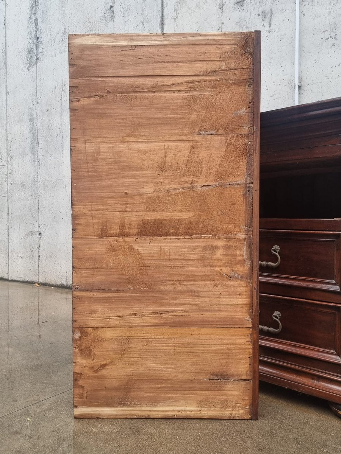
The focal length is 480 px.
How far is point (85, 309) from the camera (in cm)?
143.6
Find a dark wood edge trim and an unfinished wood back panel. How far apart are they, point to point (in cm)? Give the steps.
Dark wood edge trim: pixel (256, 209), depth ≈ 141.8 cm
Unfinished wood back panel: pixel (164, 225), depth ≈ 142.5 cm
Difference in the image plane ≈ 27.8 cm
Depth difference = 142.5 − 141.8 = 0.7 cm
Straight-line distance = √(difference in the image plane² + depth difference²) = √(27.8² + 0.7²) = 27.8 cm
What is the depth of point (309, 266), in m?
1.54
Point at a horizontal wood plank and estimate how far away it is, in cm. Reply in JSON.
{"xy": [158, 54], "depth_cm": 141.6}
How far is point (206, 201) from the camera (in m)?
1.42
